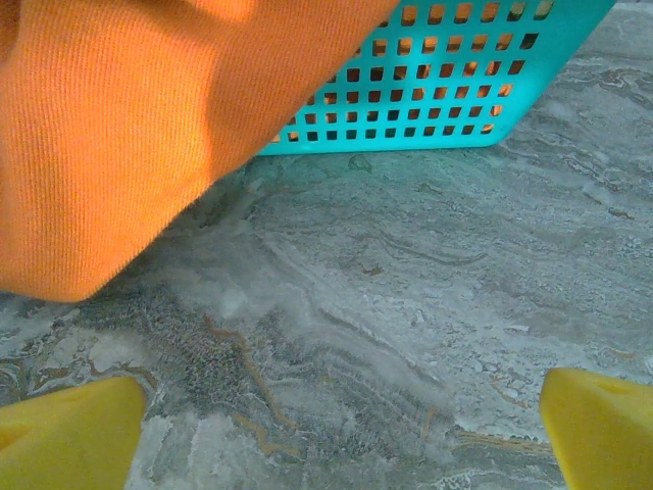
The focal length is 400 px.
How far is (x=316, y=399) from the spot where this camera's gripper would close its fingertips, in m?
0.063

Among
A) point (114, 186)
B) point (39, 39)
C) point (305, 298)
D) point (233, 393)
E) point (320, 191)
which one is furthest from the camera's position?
point (320, 191)

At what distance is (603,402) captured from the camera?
0.073 metres

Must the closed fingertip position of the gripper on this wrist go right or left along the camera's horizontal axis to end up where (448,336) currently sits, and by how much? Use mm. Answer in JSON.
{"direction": "right", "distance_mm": 47}

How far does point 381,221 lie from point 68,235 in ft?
0.444

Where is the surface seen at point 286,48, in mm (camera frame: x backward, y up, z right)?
(-120, 59, -14)

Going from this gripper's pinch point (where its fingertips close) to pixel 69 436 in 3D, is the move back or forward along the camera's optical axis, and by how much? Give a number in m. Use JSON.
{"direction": "back", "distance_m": 0.022}

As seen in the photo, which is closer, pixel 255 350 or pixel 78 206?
pixel 78 206

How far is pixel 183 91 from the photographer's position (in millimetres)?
120

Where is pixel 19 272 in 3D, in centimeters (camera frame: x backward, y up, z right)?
(-15.0, -1.0, -11.8)

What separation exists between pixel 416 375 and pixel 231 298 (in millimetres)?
86

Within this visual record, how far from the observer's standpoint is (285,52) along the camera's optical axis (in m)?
0.120

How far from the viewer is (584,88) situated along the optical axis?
0.893ft

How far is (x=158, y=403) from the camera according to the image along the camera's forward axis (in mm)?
152

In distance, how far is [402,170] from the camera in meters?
0.227

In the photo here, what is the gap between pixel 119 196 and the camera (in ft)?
0.442

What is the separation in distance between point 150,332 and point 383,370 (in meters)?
0.100

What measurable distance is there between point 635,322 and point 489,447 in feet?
0.283

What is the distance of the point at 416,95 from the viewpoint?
0.197 m

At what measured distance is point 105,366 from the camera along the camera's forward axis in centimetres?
16.2

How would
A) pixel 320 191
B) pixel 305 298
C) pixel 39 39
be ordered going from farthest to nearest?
pixel 320 191 → pixel 305 298 → pixel 39 39

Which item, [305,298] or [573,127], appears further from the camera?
[573,127]

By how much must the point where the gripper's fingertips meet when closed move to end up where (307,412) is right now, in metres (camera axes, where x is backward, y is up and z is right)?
(-0.056, -0.027, -0.010)

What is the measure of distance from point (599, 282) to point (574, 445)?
4.81 inches

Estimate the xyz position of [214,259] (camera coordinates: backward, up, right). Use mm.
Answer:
(-193, -7, -56)

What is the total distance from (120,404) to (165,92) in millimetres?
87

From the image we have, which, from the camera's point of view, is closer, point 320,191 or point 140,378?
point 140,378
